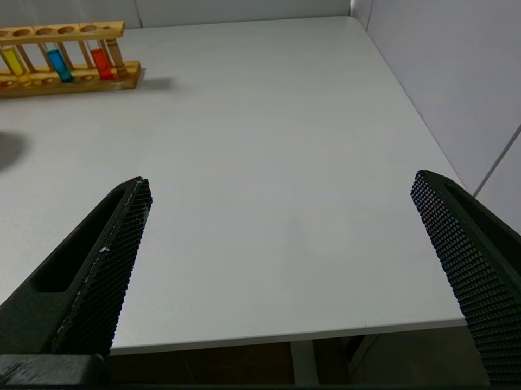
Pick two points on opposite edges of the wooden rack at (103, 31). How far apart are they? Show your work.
Real span ≈ 9.6 cm
Opposite edges: (21, 27), (24, 96)
Span in pixels = √((24 − 21)² + (96 − 27)²) = 69 px
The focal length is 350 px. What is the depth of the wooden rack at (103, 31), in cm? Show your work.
Distance from the camera = focal length × real span ÷ span in pixels = 350 × 9.6 ÷ 69 = 48.7 cm
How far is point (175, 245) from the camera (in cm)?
34.5
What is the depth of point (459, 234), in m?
0.097
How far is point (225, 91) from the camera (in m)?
0.526
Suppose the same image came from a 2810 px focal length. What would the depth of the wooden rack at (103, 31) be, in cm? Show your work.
Distance from the camera = focal length × real span ÷ span in pixels = 2810 × 9.6 ÷ 69 = 391.0 cm
